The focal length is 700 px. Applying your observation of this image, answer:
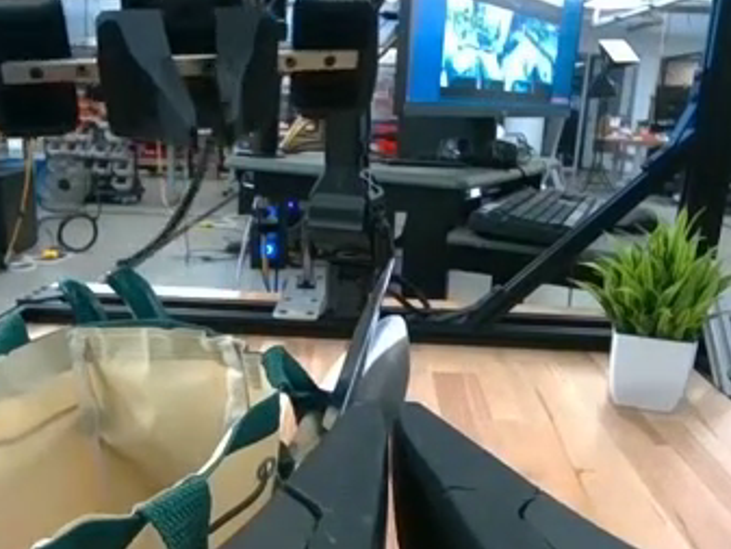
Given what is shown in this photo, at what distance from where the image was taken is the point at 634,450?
0.432 metres

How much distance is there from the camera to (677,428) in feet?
1.500

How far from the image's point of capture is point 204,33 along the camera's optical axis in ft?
0.899

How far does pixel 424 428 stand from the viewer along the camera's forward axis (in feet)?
0.307

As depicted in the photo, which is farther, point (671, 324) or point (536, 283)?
point (536, 283)

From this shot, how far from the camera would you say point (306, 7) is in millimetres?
356

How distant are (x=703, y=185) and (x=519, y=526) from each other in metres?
0.676

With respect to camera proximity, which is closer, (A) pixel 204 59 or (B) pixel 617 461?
(A) pixel 204 59

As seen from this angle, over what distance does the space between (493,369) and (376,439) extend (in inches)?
18.03

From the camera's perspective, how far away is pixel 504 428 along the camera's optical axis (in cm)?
45.3

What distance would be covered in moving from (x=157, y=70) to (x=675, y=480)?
0.348 metres

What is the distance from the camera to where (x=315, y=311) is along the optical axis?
2.101 feet

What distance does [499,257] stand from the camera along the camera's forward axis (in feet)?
2.495

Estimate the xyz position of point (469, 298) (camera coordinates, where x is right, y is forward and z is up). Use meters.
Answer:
(0.100, 0.693, -0.024)

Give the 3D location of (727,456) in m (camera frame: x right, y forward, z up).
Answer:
(0.216, 0.425, -0.109)

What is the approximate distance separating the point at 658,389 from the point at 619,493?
0.135m

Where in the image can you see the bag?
[61,456]

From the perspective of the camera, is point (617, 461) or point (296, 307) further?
point (296, 307)
